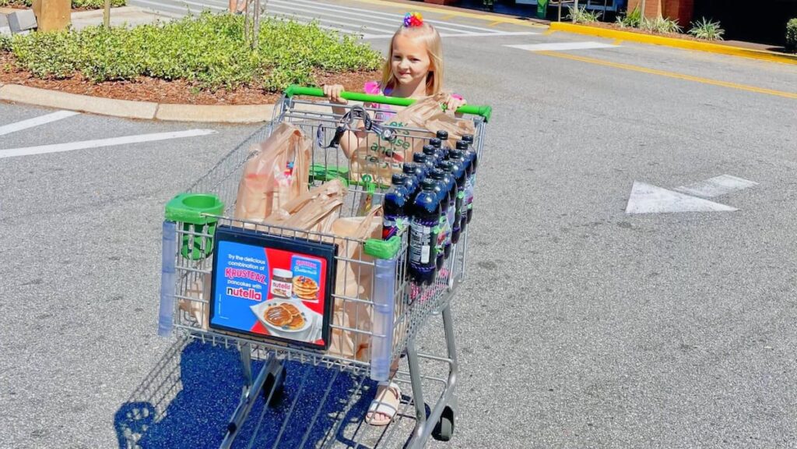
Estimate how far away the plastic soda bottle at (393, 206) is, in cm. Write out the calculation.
Endpoints: (398, 173), (390, 238)
Physical size ≈ 20.4 cm
Size in the image = √((398 - 390)² + (238 - 173)²) = 65 px
Focal length ≈ 900 px
Depth = focal length × physical size / size in the image = 900 × 20.4 / 65 = 282.5 cm
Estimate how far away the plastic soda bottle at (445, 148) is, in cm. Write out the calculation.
Endpoints: (441, 130), (445, 160)
Physical size ≈ 11.2 cm
Size in the image = √((445 - 441)² + (160 - 130)²) = 30 px
Depth = focal length × physical size / size in the image = 900 × 11.2 / 30 = 336.0 cm
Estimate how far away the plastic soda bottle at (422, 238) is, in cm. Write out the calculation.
Endpoints: (427, 178), (420, 285)
Physical size ≈ 34.0 cm
Size in the image = √((427 - 420)² + (285 - 178)²) = 107 px
Depth = focal length × physical size / size in the image = 900 × 34.0 / 107 = 286.0 cm
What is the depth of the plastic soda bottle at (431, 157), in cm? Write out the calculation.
Endpoints: (428, 144), (433, 168)
Physical size ≈ 8.8 cm
Size in the image = √((433 - 428)² + (168 - 144)²) = 25 px
Depth = focal length × physical size / size in the image = 900 × 8.8 / 25 = 316.8 cm
